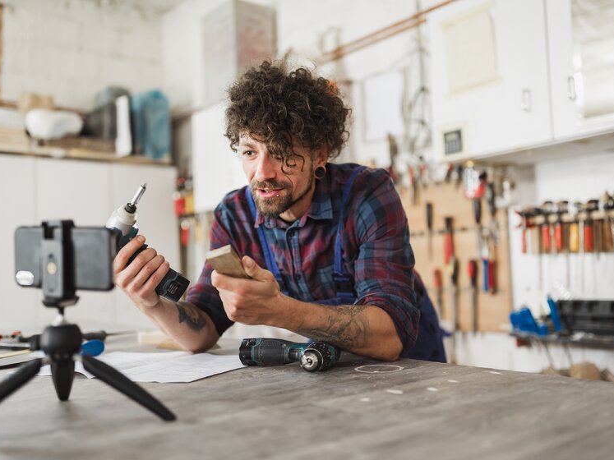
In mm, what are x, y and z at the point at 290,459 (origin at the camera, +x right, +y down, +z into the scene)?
(-19, 265, 658)

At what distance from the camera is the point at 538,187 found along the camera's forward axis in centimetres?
257

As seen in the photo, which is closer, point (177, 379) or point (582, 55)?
point (177, 379)

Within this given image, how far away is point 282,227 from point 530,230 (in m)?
1.43

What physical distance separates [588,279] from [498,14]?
3.78 feet

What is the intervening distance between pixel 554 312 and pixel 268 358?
63.4 inches

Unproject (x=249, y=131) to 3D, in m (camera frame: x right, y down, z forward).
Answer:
(-0.15, -0.26, 1.52)

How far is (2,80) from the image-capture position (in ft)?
13.5

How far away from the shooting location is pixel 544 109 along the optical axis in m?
2.14

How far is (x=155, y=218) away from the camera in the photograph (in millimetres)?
4409

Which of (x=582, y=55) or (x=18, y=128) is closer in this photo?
(x=582, y=55)

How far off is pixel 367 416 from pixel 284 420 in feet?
0.39

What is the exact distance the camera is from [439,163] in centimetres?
271

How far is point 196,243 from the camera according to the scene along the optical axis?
4580 mm

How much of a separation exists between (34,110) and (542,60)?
3.20 m

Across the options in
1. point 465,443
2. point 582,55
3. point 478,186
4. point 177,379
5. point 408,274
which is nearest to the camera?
point 465,443

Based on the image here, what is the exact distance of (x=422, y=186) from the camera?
298 cm

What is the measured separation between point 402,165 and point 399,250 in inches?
67.9

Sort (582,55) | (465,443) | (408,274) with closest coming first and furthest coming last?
(465,443)
(408,274)
(582,55)

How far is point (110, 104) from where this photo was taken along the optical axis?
414 cm

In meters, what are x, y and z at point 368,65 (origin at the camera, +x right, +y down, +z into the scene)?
(0.36, -0.95, 3.30)

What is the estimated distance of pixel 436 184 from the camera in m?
2.92

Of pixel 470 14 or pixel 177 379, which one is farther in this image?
pixel 470 14
